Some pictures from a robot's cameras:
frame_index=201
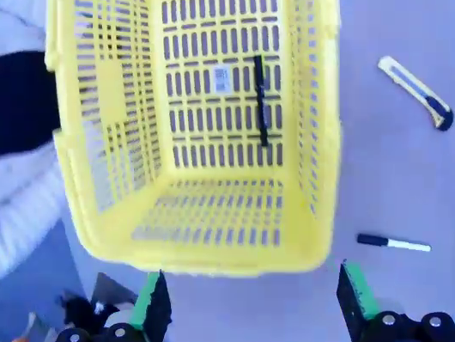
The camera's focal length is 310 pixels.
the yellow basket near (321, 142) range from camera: 239 millimetres
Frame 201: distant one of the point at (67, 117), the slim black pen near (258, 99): the slim black pen near (258, 99)
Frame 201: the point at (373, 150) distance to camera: 407 millimetres
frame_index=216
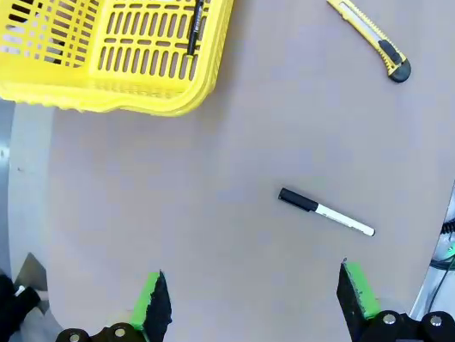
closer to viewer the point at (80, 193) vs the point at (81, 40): the point at (81, 40)
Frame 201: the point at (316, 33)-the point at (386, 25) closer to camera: the point at (316, 33)
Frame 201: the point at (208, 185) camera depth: 432 millimetres
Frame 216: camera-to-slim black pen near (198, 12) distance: 366 millimetres
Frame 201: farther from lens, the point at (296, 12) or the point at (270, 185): the point at (270, 185)
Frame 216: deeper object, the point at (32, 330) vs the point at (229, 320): the point at (32, 330)
